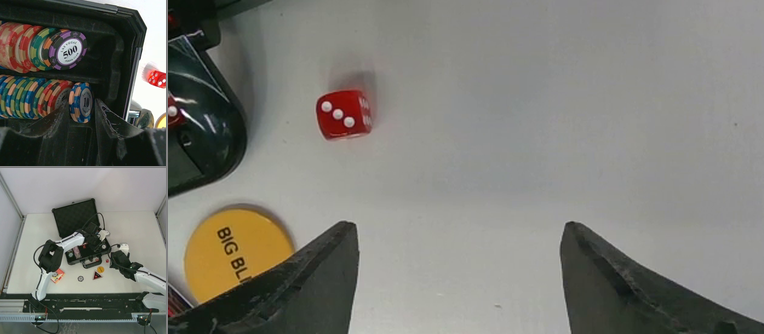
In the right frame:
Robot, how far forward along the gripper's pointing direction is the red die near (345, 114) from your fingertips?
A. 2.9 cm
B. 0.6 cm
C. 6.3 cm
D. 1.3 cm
C
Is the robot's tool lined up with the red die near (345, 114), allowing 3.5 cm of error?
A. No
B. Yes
A
